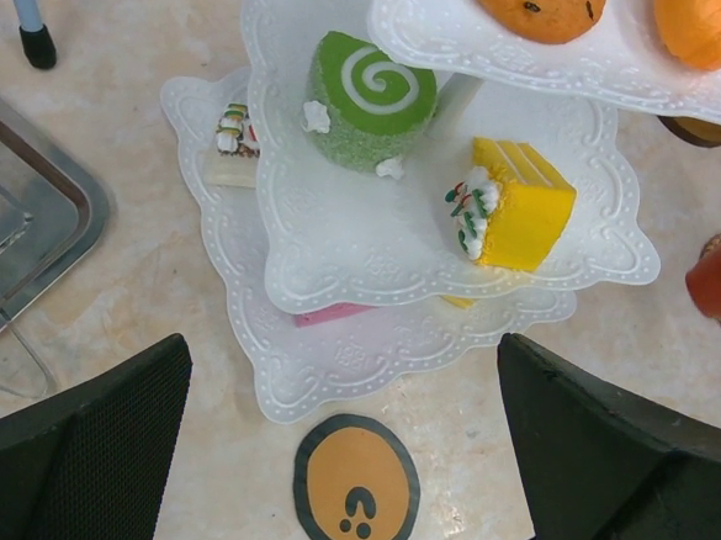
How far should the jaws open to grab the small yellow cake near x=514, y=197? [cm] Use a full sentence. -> For the small yellow cake near x=514, y=197, the width is 4.9 cm.
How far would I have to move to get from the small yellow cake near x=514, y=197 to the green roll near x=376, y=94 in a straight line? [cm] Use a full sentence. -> The small yellow cake near x=514, y=197 and the green roll near x=376, y=94 sit about 7.5 cm from each other.
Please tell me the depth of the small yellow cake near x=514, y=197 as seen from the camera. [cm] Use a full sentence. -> The small yellow cake near x=514, y=197 lies at roughly 21.9 cm from the camera.
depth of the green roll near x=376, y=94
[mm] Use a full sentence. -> The depth of the green roll near x=376, y=94 is 232 mm.
